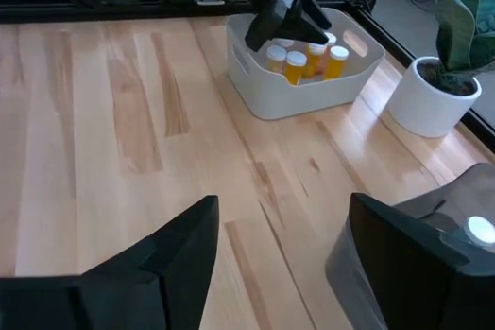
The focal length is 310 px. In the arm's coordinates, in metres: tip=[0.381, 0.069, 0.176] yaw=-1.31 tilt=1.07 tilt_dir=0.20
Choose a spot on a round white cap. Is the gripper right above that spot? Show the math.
Round white cap: at (481, 231)
Where the gripper would land: (248, 327)
Offset right in the picture ≈ 0.198 m
Offset up in the picture ≈ 0.066 m
Picture right, in the arm's axes = (cos(yaw), sin(yaw)) = (cos(-1.31), sin(-1.31)) = (0.258, -0.966)
Picture up, in the arm's axes = (-sin(yaw), cos(yaw)) = (0.966, 0.258)
Move = offset right × picture right + offset up × picture up = 0.198 × (0.258, -0.966) + 0.066 × (0.966, 0.258) = (0.115, -0.174) m
Target = tip + move = (0.381, 0.069) + (0.115, -0.174) = (0.496, -0.105) m
Length of the move = √(0.115² + (-0.174)²) = 0.209 m
Lined up (within 0.02 m)? 0.209 ≥ 0.02, so no
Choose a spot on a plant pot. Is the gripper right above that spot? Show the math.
Plant pot: at (428, 111)
Where the gripper would land: (248, 327)
Offset right in the picture ≈ 0.233 m
Offset up in the picture ≈ 0.256 m
Picture right, in the arm's axes = (cos(yaw), sin(yaw)) = (cos(-1.31), sin(-1.31)) = (0.258, -0.966)
Picture up, in the arm's axes = (-sin(yaw), cos(yaw)) = (0.966, 0.258)
Move = offset right × picture right + offset up × picture up = 0.233 × (0.258, -0.966) + 0.256 × (0.966, 0.258) = (0.307, -0.159) m
Target = tip + move = (0.381, 0.069) + (0.307, -0.159) = (0.688, -0.090) m
Length of the move = √(0.307² + (-0.159)²) = 0.346 m
Lined up (within 0.02 m)? 0.346 ≥ 0.02, so no
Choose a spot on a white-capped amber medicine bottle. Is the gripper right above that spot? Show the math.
White-capped amber medicine bottle: at (340, 54)
Where the gripper would land: (248, 327)
Offset right in the picture ≈ 0.115 m
Offset up in the picture ≈ 0.327 m
Picture right, in the arm's axes = (cos(yaw), sin(yaw)) = (cos(-1.31), sin(-1.31)) = (0.258, -0.966)
Picture up, in the arm's axes = (-sin(yaw), cos(yaw)) = (0.966, 0.258)
Move = offset right × picture right + offset up × picture up = 0.115 × (0.258, -0.966) + 0.327 × (0.966, 0.258) = (0.346, -0.027) m
Target = tip + move = (0.381, 0.069) + (0.346, -0.027) = (0.727, 0.042) m
Length of the move = √(0.346² + (-0.027)²) = 0.347 m
Lined up (within 0.02 m)? 0.347 ≥ 0.02, so no
